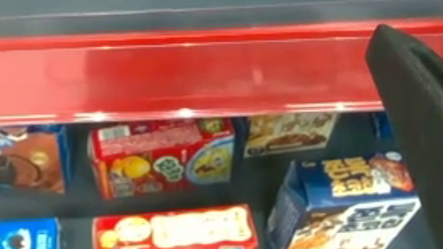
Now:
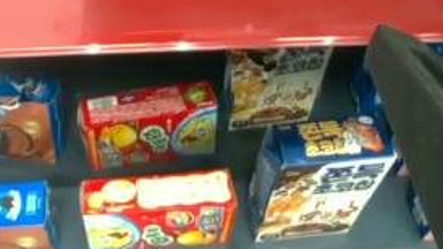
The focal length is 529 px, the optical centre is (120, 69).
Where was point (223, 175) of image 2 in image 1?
[242, 211]
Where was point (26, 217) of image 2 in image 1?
out of view
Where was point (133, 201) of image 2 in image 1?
[148, 240]
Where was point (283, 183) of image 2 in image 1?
[308, 223]
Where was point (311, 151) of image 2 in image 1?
[337, 191]
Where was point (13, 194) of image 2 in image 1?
[23, 234]
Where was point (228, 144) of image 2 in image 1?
[244, 172]
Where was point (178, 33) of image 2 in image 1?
[213, 98]
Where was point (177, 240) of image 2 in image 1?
out of view
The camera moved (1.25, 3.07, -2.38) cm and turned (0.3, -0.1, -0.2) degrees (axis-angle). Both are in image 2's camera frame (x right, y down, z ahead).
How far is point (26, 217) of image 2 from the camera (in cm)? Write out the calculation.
Same point in image 1: out of view, so can't triangulate
Depth ≈ 47.0 cm
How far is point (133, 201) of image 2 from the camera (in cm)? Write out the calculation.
Same point in image 1: (148, 240)
Lens distortion: small
Corrected for the turn = (148, 240) rotated by (-0.3, 0.1, 0.2) degrees = (148, 243)
Disparity in y = 243 - 201 = 42 px
Pixels from centre = 243 - 69 = 174 px
Depth = (focal length · move down - pixels from centre · move ahead) / disparity = (529 · 3.07 - 174 · (-2.38)) / 42 = (1624.03 - (-414.12)) / 42 = 2038.15 / 42 = 48.5 cm
